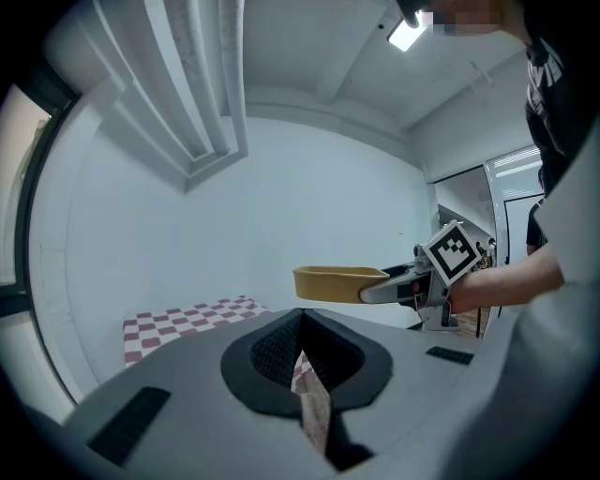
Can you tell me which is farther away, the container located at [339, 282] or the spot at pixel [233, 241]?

the spot at pixel [233, 241]

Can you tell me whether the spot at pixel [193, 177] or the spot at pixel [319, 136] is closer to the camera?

the spot at pixel [193, 177]

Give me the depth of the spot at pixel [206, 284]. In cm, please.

103.0 cm

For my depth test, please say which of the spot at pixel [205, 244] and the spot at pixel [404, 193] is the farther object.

the spot at pixel [404, 193]

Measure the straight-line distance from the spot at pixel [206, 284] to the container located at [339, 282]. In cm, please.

122.8 cm

